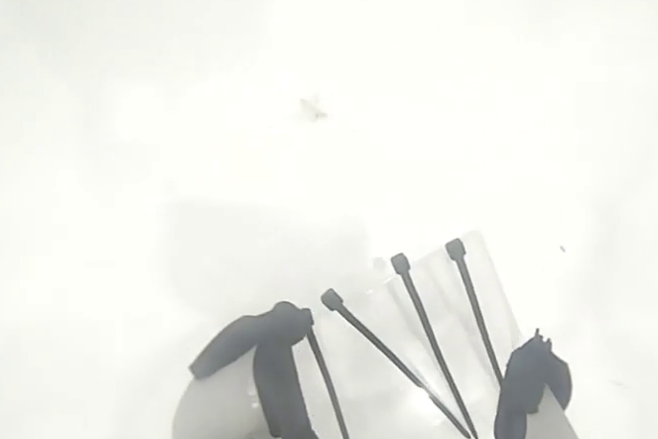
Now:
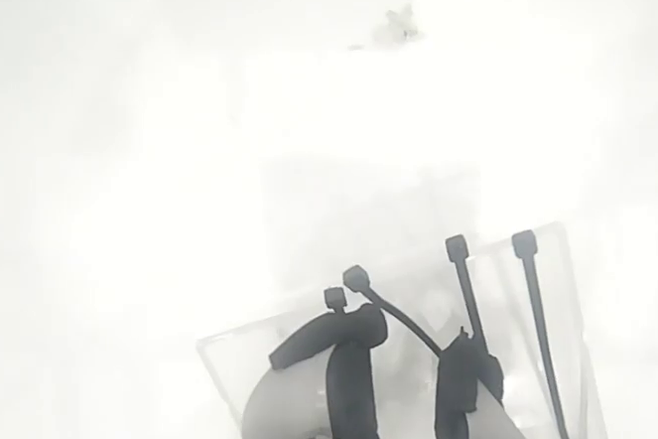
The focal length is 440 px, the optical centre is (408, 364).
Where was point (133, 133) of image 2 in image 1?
[69, 202]
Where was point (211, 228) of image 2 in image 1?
[154, 282]
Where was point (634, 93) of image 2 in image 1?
[495, 154]
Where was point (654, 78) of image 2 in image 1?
[507, 143]
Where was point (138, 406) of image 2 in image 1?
out of view
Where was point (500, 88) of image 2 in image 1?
[396, 154]
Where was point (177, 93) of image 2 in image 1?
[111, 166]
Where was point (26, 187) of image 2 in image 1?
out of view
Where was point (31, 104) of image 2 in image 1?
out of view
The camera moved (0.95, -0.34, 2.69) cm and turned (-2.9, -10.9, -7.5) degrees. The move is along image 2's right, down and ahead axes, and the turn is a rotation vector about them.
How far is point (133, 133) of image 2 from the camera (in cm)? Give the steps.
Match in image 1: (69, 202)
Lens distortion: small
With the camera's turn undone = (69, 202) rotated by (2.9, 10.9, 7.5) degrees = (203, 162)
Disparity in x = 203 - 133 = 70 px
Pixels from centre = 203 - 408 = -205 px
Depth = (focal length * move right - pixels from centre * move ahead) / disparity = (440 * 0.95 - (-205) * 2.69) / 70 = (418 - (-551.45)) / 70 = 969.45 / 70 = 13.8 cm
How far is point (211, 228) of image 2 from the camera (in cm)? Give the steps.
Match in image 1: (154, 282)
Lens distortion: small
With the camera's turn undone = (154, 282) rotated by (2.9, 10.9, 7.5) degrees = (266, 241)
Disparity in x = 266 - 211 = 55 px
Pixels from centre = 266 - 408 = -142 px
Depth = (focal length * move right - pixels from centre * move ahead) / disparity = (440 * 0.95 - (-142) * 2.69) / 55 = (418 - (-381.98)) / 55 = 799.98 / 55 = 14.5 cm
